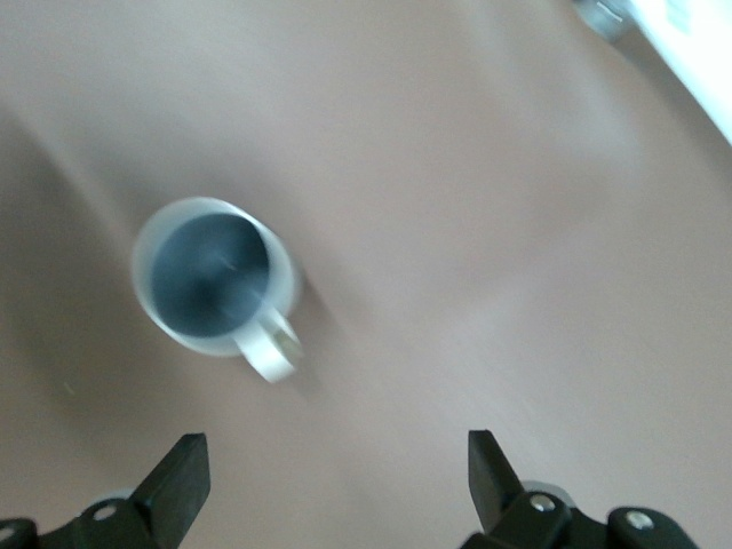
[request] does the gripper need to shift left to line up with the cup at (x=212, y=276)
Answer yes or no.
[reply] yes
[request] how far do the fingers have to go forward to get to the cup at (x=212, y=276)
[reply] 16.6 cm
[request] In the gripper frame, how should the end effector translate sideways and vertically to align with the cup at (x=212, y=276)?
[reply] 10.2 cm left; 4.1 cm up
